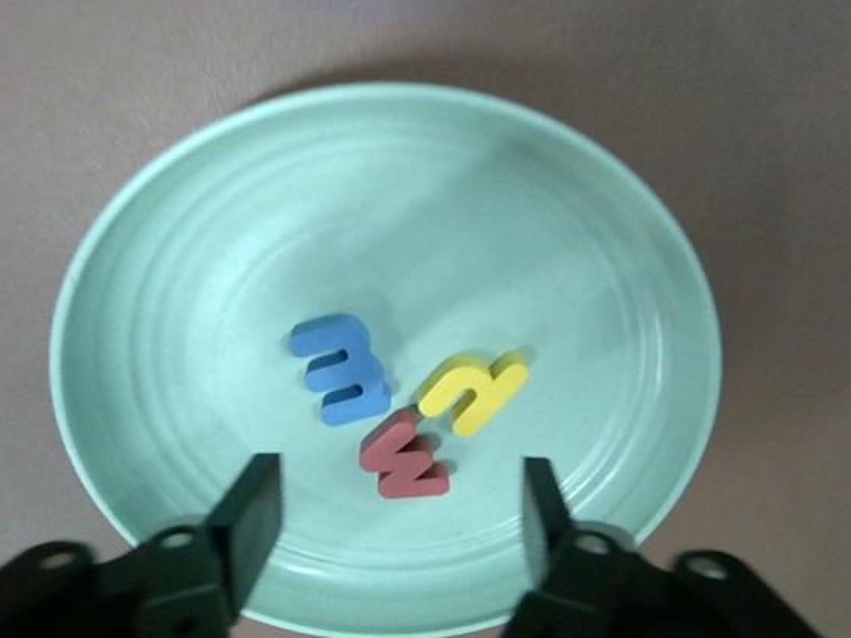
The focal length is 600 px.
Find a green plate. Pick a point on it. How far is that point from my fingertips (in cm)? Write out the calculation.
Where the fingertips would meet: at (402, 500), depth ≈ 16.4 cm
Green plate: at (446, 215), depth ≈ 17.7 cm
Forward = object depth - fingertip depth = 17.7 - 16.4 = 1.3 cm
Right of the fingertips ≈ 1.2 cm
Down from the fingertips ≈ -8.0 cm
Distance = sqrt(forward^2 + right^2 + down^2) = sqrt(1.3^2 + 1.2^2 + (-8.0)^2) = 8.2 cm
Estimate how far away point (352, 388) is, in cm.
20.0
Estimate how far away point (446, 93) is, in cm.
14.2
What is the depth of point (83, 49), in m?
0.16
